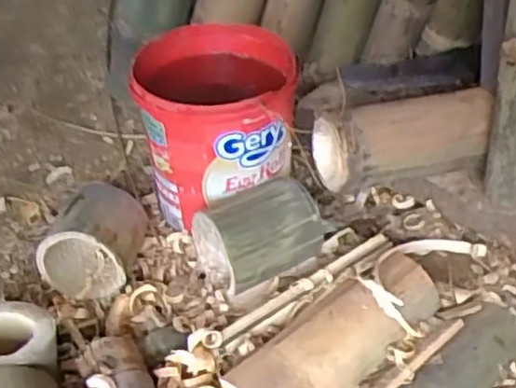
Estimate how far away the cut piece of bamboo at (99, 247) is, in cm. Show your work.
Endpoints: (129, 193), (62, 294)
Physical size ≈ 10.3 cm
Size in pixels = √((129 − 62)² + (294 − 193)²) = 121 px
Focal length ≈ 670 px
Distance from the camera = focal length × physical size ÷ size in pixels = 670 × 10.3 ÷ 121 = 57.0 cm
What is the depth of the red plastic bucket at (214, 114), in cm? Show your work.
Endpoints: (189, 24), (189, 231)
Physical size ≈ 19.0 cm
Size in pixels = 231 − 24 = 207 px
Distance from the camera = focal length × physical size ÷ size in pixels = 670 × 19.0 ÷ 207 = 61.5 cm
